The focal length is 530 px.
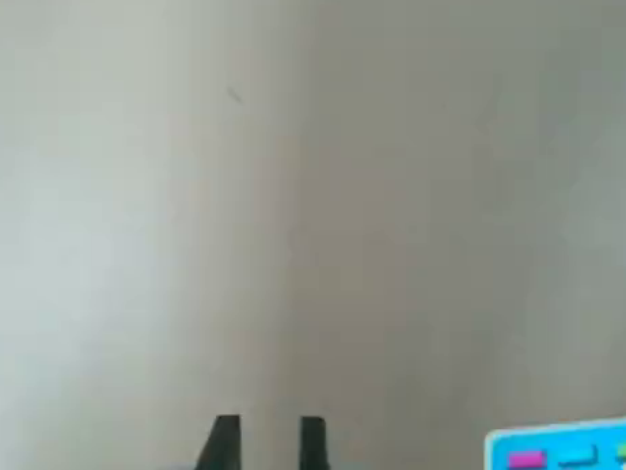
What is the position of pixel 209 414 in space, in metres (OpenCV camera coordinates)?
(-0.064, 0.111, 0.317)

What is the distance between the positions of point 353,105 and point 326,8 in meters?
0.052

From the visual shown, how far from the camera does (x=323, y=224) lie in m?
0.304

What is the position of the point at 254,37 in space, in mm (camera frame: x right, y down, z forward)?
(-32, -106, 290)

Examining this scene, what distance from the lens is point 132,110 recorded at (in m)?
0.293

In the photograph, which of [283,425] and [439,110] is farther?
[283,425]

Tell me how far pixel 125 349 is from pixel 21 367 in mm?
66

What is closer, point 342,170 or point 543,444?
point 342,170

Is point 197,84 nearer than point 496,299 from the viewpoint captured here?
Yes

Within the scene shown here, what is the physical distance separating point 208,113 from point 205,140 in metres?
0.015

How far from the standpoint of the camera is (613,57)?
29.6 cm

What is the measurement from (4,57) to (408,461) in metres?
0.333

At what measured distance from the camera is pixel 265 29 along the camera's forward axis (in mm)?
289

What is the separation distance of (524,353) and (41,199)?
0.299 m

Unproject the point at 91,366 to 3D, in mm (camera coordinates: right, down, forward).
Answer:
(-135, 80, 312)

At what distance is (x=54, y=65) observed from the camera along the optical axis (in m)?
0.289

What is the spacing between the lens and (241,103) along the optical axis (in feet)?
0.965

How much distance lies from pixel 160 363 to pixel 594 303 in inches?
10.34

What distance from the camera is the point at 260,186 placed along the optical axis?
300 millimetres

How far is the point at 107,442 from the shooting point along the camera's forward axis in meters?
0.318

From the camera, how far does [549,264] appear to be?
12.23 inches
